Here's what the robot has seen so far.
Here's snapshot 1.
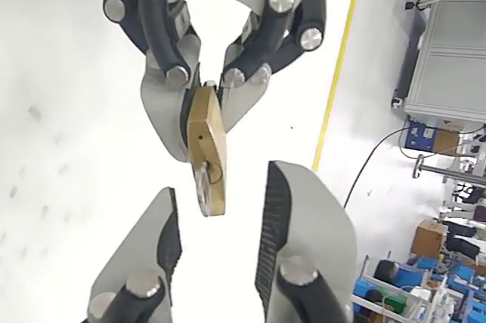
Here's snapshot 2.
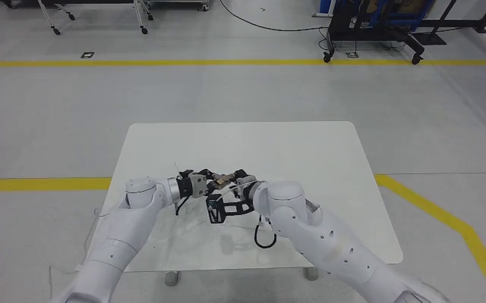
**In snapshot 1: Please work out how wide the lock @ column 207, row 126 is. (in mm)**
Approx. 15 mm

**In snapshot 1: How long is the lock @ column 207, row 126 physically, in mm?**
Approx. 53 mm

